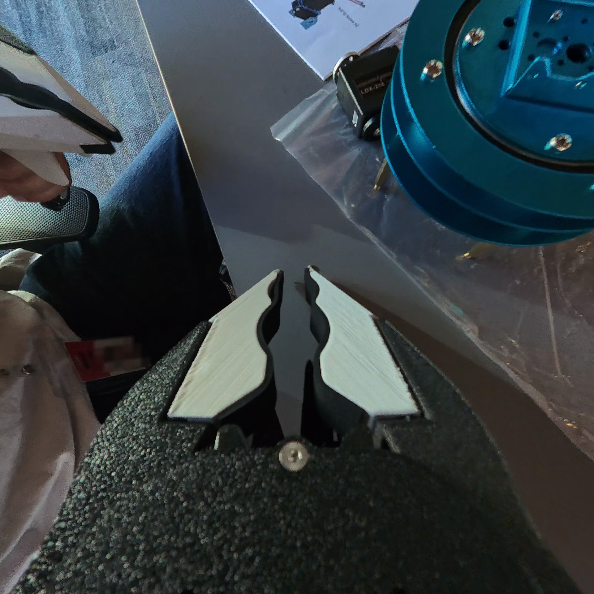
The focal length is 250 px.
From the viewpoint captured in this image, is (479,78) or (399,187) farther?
(399,187)

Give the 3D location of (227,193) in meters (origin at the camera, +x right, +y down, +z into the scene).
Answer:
(-0.048, -0.072, 0.174)

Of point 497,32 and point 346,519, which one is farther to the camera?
point 497,32

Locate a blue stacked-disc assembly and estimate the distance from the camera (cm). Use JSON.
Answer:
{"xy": [498, 128], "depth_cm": 8.7}

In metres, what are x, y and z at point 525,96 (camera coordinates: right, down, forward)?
(0.080, -0.070, 0.087)

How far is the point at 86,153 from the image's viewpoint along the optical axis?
15.0cm

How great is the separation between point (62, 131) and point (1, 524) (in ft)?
0.915

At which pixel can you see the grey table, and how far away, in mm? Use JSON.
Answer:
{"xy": [244, 161], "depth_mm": 176}

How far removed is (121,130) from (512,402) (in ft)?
4.886

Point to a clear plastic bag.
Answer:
(450,273)

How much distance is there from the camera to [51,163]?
0.531 feet

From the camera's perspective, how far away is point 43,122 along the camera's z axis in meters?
0.135

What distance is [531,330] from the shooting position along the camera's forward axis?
0.146m

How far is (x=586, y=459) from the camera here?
13.5 centimetres

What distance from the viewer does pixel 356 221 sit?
0.539ft

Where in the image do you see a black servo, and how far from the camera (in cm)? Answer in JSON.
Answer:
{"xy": [363, 87], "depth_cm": 15.5}

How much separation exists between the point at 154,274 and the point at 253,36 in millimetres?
239

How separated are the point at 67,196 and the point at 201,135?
15.6 cm

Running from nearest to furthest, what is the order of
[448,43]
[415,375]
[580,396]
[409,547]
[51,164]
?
[409,547], [415,375], [448,43], [580,396], [51,164]

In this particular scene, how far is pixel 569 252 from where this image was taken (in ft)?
0.495

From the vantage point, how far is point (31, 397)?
0.704 ft
